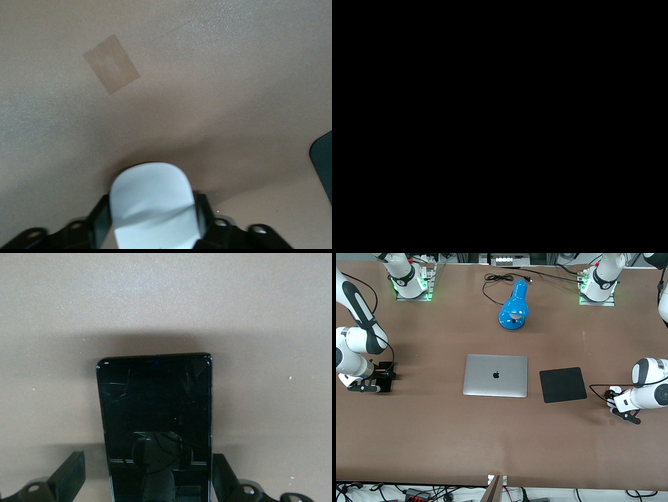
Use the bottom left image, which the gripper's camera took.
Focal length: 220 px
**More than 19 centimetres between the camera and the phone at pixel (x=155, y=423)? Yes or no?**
No

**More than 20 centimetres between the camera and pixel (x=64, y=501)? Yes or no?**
No

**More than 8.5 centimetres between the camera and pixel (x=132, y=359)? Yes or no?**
Yes

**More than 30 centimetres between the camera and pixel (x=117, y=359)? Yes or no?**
No

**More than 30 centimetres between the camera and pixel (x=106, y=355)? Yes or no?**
No

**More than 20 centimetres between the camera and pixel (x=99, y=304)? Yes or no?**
No

